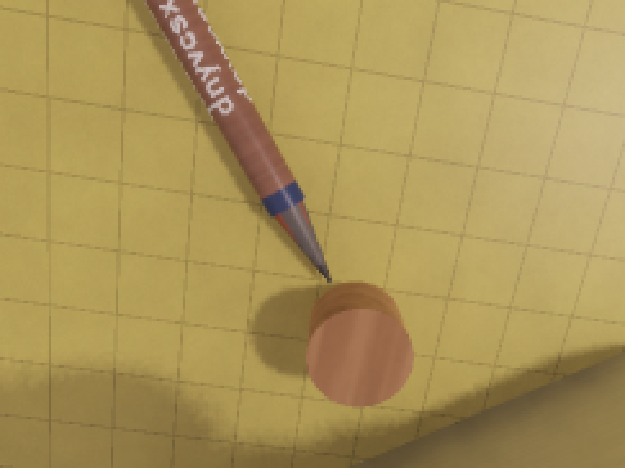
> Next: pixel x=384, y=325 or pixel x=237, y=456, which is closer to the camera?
Pixel x=384, y=325
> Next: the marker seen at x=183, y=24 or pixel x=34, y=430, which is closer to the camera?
The marker seen at x=183, y=24
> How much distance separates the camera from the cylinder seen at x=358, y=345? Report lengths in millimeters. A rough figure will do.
149 millimeters
